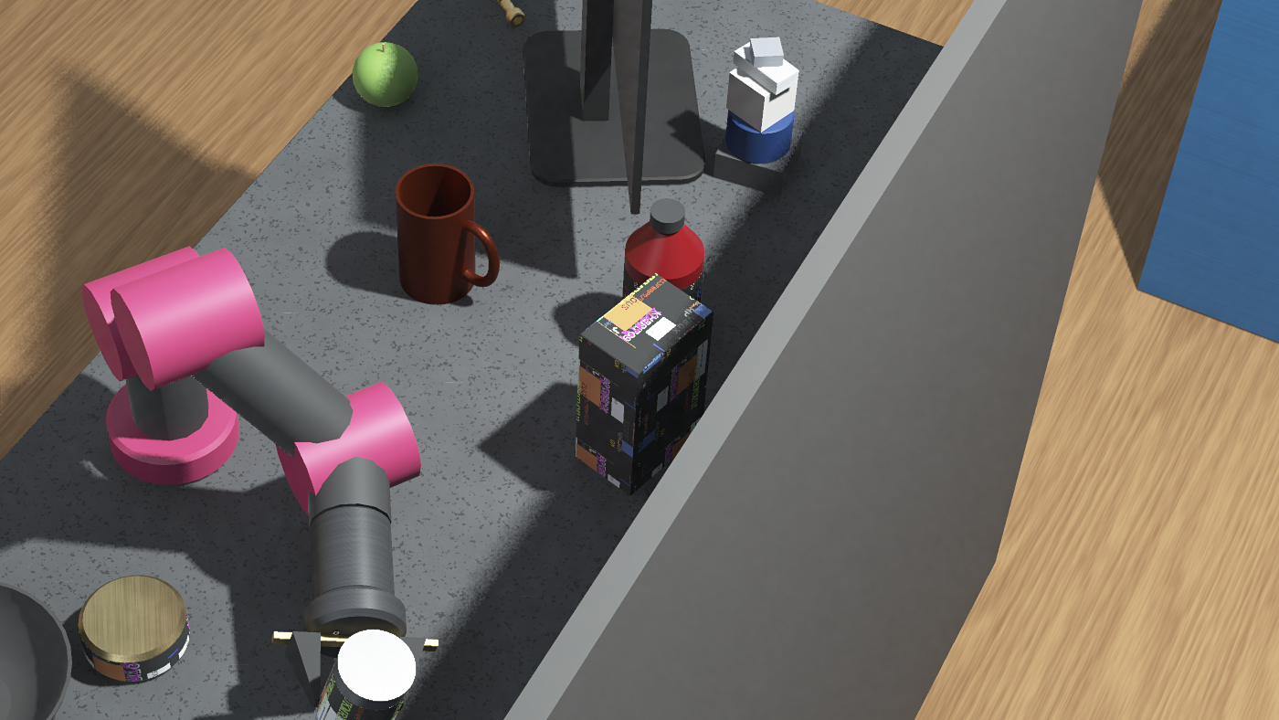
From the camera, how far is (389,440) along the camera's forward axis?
187.2cm

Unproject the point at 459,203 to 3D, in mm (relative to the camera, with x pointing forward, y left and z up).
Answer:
(2140, 164, 143)

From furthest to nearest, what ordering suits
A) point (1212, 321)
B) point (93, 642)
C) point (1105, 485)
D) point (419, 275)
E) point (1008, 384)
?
point (1212, 321)
point (1105, 485)
point (1008, 384)
point (419, 275)
point (93, 642)

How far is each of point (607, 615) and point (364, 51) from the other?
112.5 cm

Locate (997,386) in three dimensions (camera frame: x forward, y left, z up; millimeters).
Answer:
(2370, -361, -27)

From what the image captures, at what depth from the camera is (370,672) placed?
5.631 ft

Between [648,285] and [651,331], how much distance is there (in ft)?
0.168

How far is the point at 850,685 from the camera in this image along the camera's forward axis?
2224 mm

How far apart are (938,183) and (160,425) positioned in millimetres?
708

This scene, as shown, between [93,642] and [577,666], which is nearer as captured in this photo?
[577,666]

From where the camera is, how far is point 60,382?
310.0 centimetres

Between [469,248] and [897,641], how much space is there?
0.639 metres

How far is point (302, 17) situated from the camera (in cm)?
360.0

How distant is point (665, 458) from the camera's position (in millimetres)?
2032

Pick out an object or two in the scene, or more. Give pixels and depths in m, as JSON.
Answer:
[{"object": "block", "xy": [766, 52], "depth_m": 2.177}, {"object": "monitor", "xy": [589, 102], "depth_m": 2.292}]

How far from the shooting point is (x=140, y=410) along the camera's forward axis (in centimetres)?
197.2

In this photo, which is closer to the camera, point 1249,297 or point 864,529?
point 864,529

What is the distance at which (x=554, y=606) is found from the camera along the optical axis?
1.939 meters
